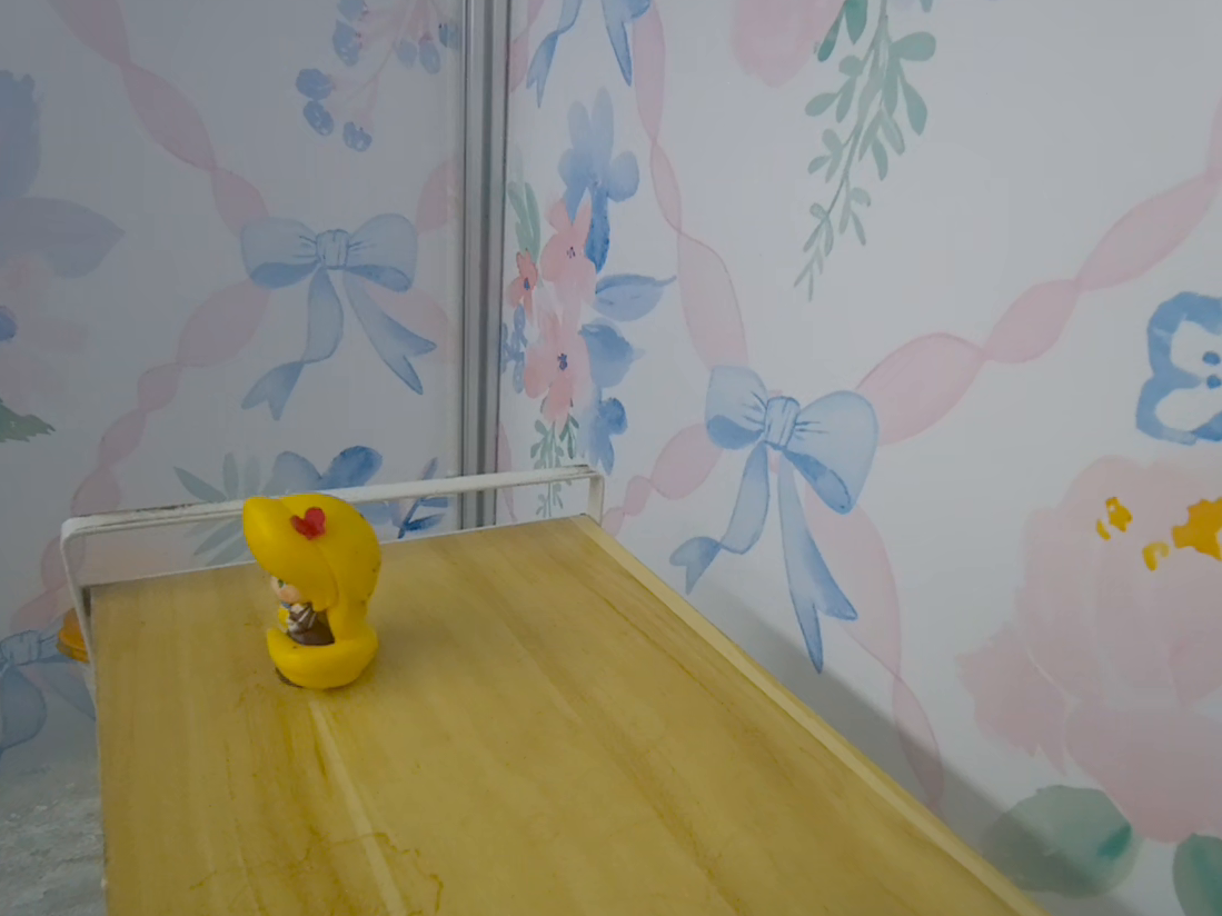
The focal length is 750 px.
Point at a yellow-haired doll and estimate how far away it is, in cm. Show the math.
Position in the image: (315, 545)
Edges: (302, 493), (342, 685)
Size in the image = √((342 − 302)² + (685 − 493)²) = 196 px
True size ≈ 5.5 cm
Distance from the camera = focal length × true size ÷ size in the image = 750 × 5.5 ÷ 196 = 21.0 cm
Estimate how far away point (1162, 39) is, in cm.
27.1
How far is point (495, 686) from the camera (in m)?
0.246
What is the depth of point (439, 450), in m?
0.769
